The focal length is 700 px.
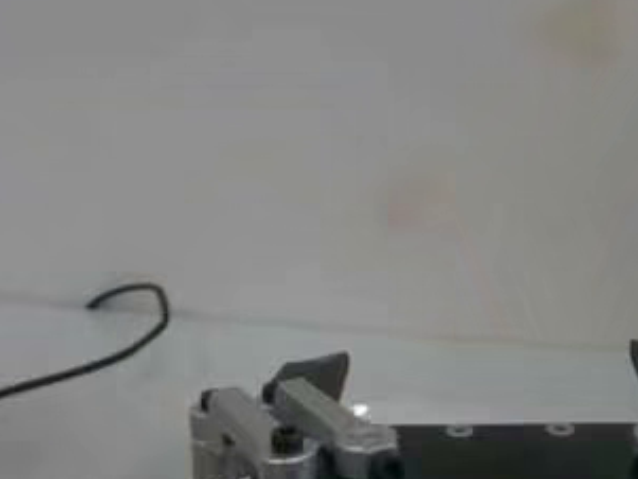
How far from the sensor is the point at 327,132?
66.8 cm

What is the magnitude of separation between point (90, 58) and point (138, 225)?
0.16 metres

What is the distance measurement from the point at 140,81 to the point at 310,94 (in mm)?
158

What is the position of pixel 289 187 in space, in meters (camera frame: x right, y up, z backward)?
(-0.026, 0.050, -0.691)

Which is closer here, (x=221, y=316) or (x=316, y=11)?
(x=316, y=11)

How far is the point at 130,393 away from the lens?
658 mm

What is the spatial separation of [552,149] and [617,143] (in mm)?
64

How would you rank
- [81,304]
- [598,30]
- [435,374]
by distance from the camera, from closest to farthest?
[598,30]
[435,374]
[81,304]

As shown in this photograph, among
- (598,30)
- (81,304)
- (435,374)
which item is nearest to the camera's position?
(598,30)

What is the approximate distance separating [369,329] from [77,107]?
0.35m

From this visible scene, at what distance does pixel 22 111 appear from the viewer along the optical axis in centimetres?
71.7

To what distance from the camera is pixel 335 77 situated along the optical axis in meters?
0.65

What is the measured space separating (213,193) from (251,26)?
164mm

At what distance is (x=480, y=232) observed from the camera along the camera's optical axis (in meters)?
0.67

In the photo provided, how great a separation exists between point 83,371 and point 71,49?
29.4 cm

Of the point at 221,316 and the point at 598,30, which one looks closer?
the point at 598,30

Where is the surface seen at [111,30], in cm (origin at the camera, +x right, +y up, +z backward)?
(-18.6, 19.2, -67.7)

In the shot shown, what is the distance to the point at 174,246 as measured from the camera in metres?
0.73

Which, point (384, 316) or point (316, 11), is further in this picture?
point (384, 316)

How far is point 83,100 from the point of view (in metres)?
0.70

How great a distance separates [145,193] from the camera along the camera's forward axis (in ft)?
2.35

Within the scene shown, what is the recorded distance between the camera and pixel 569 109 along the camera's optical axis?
622 mm

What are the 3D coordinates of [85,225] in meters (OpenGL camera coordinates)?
(-0.221, 0.015, -0.738)
